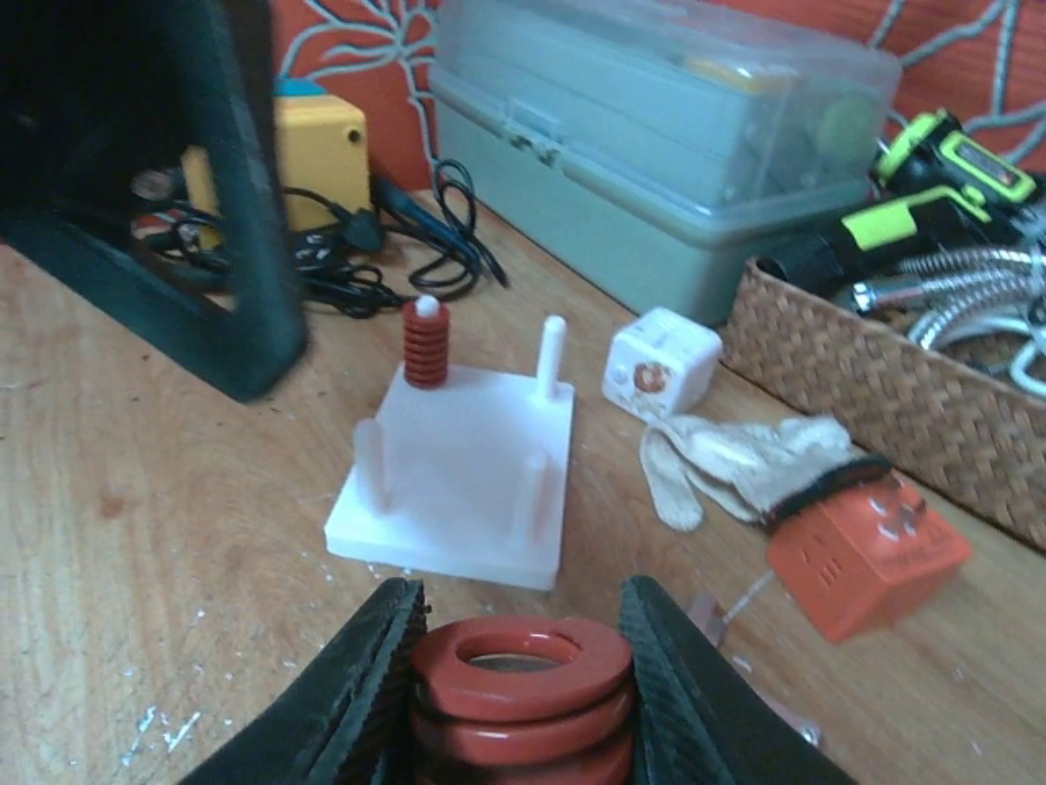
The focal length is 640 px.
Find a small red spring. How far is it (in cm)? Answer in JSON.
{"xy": [427, 344], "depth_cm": 39.6}
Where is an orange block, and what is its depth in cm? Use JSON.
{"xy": [867, 558], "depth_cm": 28.7}
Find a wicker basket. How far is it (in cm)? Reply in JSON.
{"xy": [883, 376], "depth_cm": 40.3}
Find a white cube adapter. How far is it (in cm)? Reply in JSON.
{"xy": [662, 365], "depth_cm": 40.4}
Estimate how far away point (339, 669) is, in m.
0.065
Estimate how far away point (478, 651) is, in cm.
8.8
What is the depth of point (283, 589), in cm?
30.7
